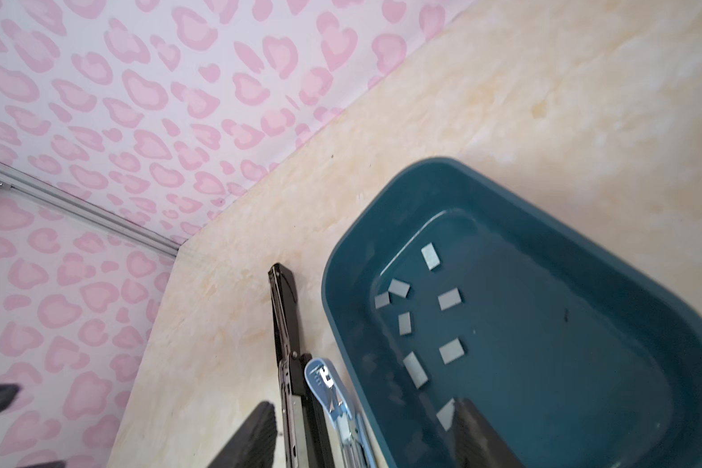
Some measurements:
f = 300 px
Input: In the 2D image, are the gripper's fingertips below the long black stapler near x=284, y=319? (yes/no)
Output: Yes.
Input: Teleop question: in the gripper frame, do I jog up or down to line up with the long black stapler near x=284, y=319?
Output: Move down.
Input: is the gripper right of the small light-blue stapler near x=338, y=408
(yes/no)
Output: yes
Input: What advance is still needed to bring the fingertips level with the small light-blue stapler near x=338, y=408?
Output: Looks like 5in.
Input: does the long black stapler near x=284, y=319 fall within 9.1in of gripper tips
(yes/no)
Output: no
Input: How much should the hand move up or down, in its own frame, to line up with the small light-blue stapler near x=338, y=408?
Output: It's 6in down.
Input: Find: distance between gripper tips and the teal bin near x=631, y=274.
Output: approx 6in
